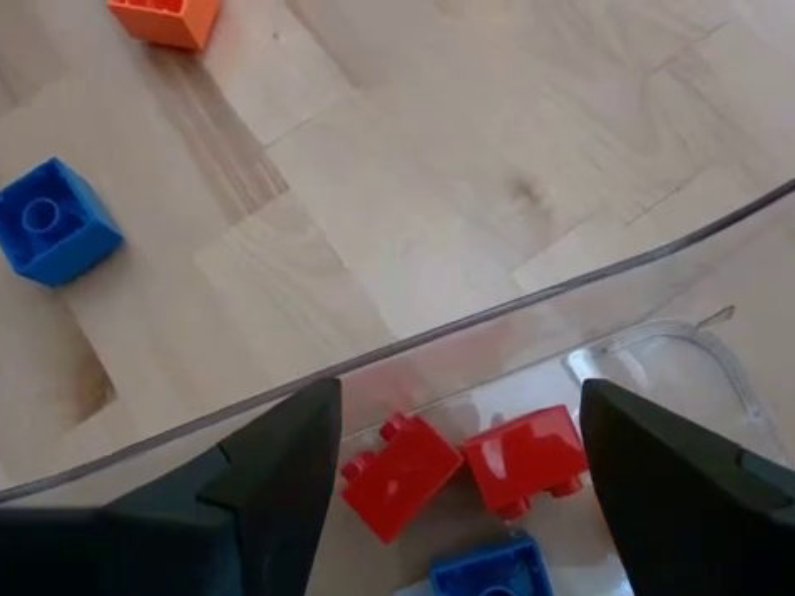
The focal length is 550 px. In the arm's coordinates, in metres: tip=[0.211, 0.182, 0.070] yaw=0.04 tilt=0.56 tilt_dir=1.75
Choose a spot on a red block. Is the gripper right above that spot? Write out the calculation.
Red block: pixel (397, 476)
Where the gripper would land: (461, 403)
Gap right in the picture ~ -0.019 m
Gap up in the picture ~ -0.021 m
Picture right, in the arm's axes = (cos(yaw), sin(yaw)) = (cos(0.04), sin(0.04)) = (0.999, 0.040)
Picture up, in the arm's axes = (-sin(yaw), cos(yaw)) = (-0.040, 0.999)
Move = gap right * picture right + gap up * picture up = -0.019 * (0.999, 0.040) + (-0.021) * (-0.040, 0.999) = (-0.018, -0.022) m
Target = tip + move = (0.211, 0.182) + (-0.018, -0.022) = (0.193, 0.160) m
Distance to move = sqrt((-0.018)**2 + (-0.022)**2) = 0.028 m
Lined up (within 0.02 m)? 0.028 >= 0.02, so no
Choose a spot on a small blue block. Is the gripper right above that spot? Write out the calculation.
Small blue block: pixel (51, 225)
Where the gripper would land: (461, 403)
Gap right in the picture ~ -0.143 m
Gap up in the picture ~ 0.061 m
Picture right, in the arm's axes = (cos(yaw), sin(yaw)) = (cos(0.04), sin(0.04)) = (0.999, 0.040)
Picture up, in the arm's axes = (-sin(yaw), cos(yaw)) = (-0.040, 0.999)
Move = gap right * picture right + gap up * picture up = -0.143 * (0.999, 0.040) + 0.061 * (-0.040, 0.999) = (-0.145, 0.055) m
Target = tip + move = (0.211, 0.182) + (-0.145, 0.055) = (0.066, 0.237) m
Distance to move = sqrt((-0.145)**2 + 0.055**2) = 0.155 m
Lined up (within 0.02 m)? 0.155 >= 0.02, so no
